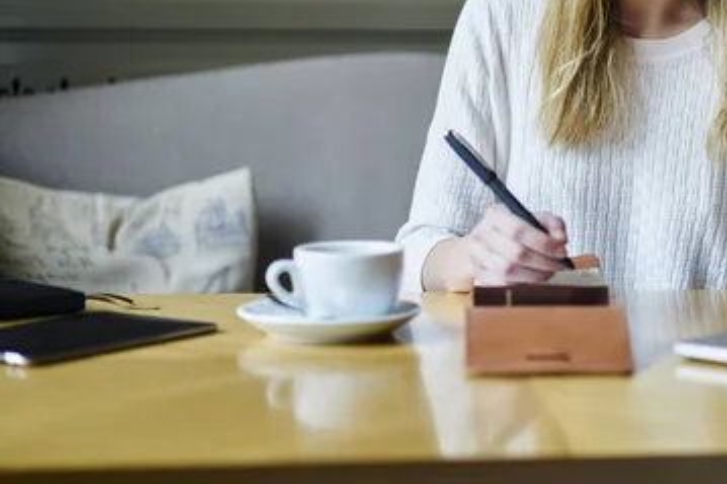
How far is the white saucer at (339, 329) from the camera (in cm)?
177.9
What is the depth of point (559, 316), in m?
1.692
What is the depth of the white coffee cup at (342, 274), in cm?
179.7
